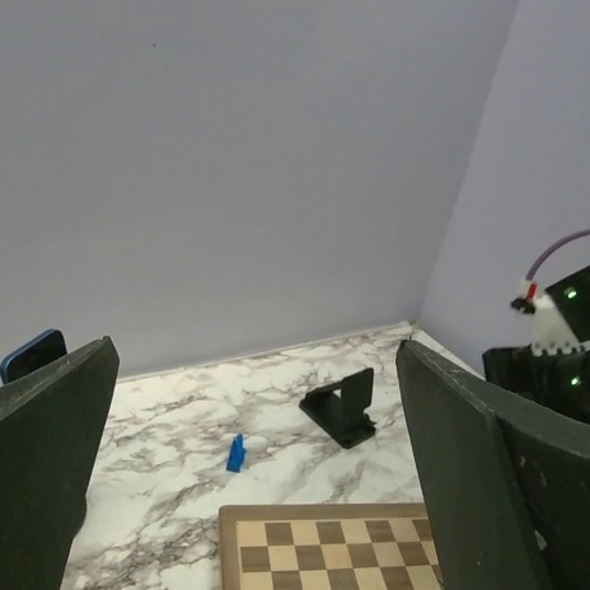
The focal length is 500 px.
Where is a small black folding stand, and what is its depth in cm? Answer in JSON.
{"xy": [342, 417], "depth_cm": 73.5}
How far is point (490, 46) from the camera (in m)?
0.86
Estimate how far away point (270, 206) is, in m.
0.79
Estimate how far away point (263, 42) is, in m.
0.66
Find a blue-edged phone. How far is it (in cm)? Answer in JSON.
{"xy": [48, 347], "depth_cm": 46.3}
